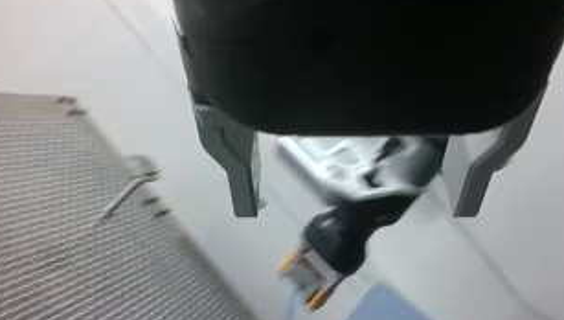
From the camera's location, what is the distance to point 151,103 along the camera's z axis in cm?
153.2

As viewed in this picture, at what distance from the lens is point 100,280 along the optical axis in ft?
2.511

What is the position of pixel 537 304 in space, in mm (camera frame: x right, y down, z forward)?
(696, 393, 1479)

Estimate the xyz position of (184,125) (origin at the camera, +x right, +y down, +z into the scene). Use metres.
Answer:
(-0.258, -0.090, 1.507)

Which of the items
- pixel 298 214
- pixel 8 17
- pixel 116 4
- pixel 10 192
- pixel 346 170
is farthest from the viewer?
pixel 8 17

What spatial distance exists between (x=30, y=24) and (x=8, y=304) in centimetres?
121.1

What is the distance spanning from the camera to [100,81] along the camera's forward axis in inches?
62.06

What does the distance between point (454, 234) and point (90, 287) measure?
109.2 centimetres

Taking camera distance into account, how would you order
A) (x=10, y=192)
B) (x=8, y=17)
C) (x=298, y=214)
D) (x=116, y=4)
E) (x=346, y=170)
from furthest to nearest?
(x=8, y=17) > (x=116, y=4) > (x=298, y=214) > (x=10, y=192) > (x=346, y=170)

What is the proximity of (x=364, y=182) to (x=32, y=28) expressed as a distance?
1.435 m

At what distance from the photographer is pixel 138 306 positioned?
78.6 cm

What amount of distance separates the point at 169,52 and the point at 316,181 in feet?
3.873

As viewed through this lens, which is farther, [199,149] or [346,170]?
[199,149]

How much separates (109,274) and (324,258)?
36.0 centimetres

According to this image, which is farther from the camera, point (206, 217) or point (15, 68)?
point (15, 68)

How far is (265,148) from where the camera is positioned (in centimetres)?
157.6

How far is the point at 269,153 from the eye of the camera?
1.569m

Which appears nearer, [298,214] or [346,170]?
[346,170]

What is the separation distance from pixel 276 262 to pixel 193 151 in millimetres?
367

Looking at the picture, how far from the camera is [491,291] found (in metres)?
1.515

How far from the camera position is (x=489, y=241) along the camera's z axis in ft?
4.969

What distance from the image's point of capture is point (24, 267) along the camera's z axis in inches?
26.85

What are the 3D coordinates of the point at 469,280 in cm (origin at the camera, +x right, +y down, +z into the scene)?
(52.7, 33.8, 153.4)
